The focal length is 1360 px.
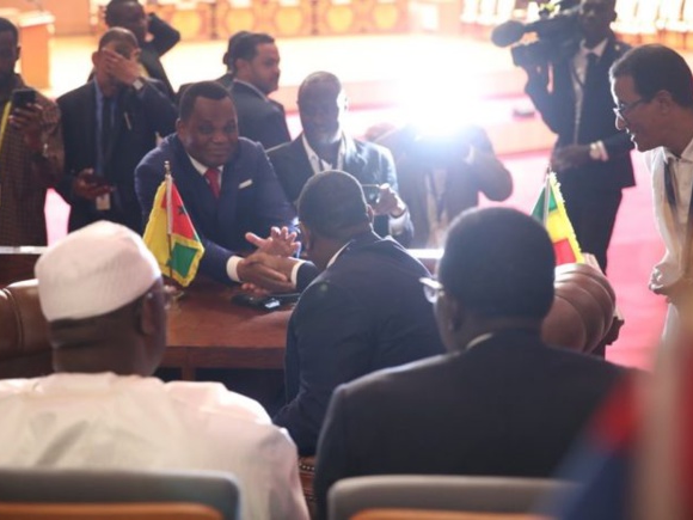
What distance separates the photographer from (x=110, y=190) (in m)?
5.54

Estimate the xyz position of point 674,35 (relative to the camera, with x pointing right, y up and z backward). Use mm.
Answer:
(3604, 2468, -14921)

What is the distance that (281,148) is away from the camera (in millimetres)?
5179

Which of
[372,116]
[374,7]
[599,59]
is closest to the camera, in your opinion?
[599,59]

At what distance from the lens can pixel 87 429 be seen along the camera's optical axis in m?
2.20

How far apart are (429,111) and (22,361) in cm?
282

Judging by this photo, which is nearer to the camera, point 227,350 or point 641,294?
point 227,350

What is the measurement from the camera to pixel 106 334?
230 centimetres

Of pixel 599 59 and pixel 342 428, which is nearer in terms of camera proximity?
pixel 342 428

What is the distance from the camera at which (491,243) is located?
6.89 feet

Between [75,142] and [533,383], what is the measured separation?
12.9 feet

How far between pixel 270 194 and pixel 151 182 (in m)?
0.41

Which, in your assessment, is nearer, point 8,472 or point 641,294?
point 8,472

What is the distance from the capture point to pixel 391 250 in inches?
132

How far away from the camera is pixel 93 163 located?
563cm

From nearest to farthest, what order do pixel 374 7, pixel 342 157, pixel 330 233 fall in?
pixel 330 233
pixel 342 157
pixel 374 7

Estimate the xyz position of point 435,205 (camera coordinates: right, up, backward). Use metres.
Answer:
(0.36, 0.23, -5.56)

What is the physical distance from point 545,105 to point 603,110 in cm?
32

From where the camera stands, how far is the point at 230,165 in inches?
183

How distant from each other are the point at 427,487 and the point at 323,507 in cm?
64

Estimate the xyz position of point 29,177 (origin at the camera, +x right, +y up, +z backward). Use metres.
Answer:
(-1.33, 0.34, -5.67)

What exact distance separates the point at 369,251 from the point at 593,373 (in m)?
1.34

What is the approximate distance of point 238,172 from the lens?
15.3 feet
